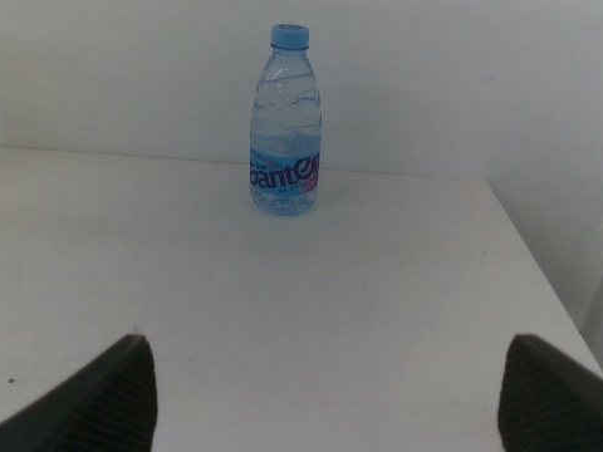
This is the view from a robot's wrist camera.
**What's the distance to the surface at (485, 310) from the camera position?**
43.2 cm

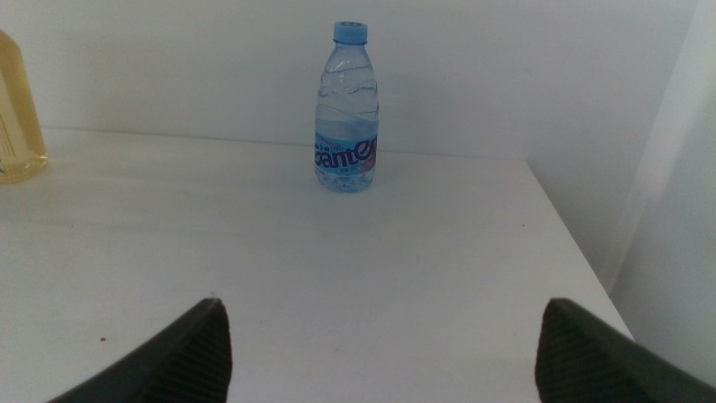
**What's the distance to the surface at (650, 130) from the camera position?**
62.9 cm

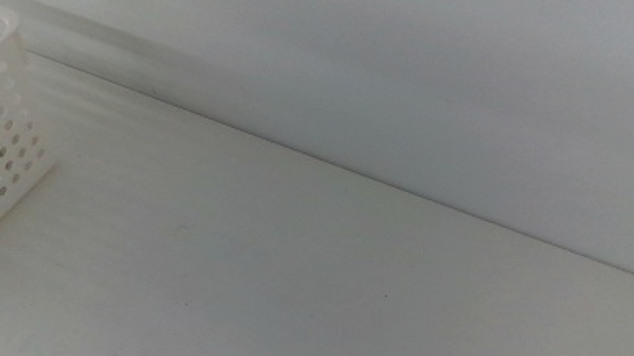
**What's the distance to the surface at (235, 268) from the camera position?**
57.5 cm

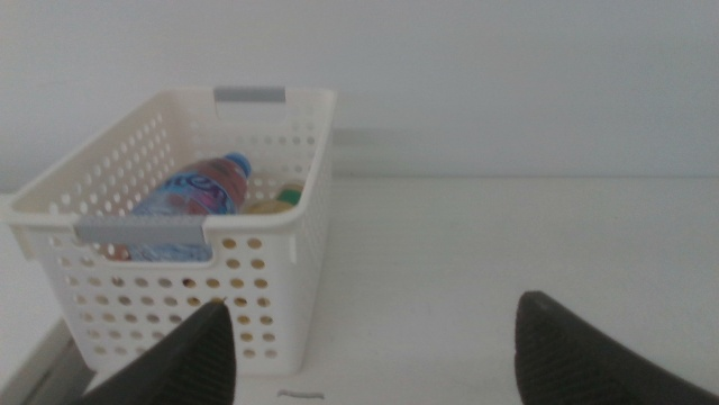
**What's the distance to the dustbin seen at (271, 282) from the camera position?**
30.8 cm

